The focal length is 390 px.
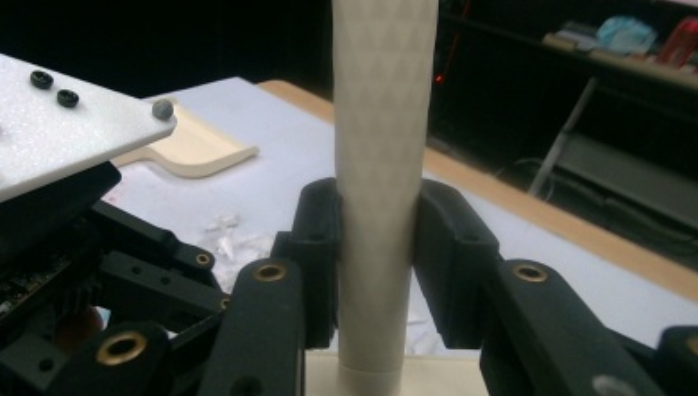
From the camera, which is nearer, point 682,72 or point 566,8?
point 682,72

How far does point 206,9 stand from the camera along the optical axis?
51.10 inches

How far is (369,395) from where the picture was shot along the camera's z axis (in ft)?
0.345

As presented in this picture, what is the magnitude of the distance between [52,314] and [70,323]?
0.018 meters

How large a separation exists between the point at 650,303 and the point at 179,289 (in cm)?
42.7

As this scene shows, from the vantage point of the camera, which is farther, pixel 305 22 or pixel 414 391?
pixel 305 22

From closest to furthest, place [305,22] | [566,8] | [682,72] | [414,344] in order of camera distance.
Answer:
1. [414,344]
2. [682,72]
3. [566,8]
4. [305,22]

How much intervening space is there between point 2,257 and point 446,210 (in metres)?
0.118

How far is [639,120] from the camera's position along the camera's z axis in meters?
1.363

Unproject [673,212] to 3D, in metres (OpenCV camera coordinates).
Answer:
(1.172, 0.052, 1.406)

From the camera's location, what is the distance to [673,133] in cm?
131.4

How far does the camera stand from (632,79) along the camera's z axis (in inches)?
37.23

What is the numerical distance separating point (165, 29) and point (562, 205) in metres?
1.575

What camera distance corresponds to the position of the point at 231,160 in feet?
1.442

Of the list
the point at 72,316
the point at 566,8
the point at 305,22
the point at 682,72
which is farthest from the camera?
the point at 305,22

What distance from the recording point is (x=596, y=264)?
407 mm

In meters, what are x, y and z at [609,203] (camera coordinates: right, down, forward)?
(1.025, 0.021, 1.534)

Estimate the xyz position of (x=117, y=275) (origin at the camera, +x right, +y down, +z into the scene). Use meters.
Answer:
(-0.075, 0.025, 0.125)

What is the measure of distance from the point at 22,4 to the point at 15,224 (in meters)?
1.155

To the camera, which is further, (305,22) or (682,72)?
(305,22)

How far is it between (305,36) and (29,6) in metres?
0.996

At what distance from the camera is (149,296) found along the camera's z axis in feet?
0.405

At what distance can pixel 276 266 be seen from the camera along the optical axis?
7.3 cm
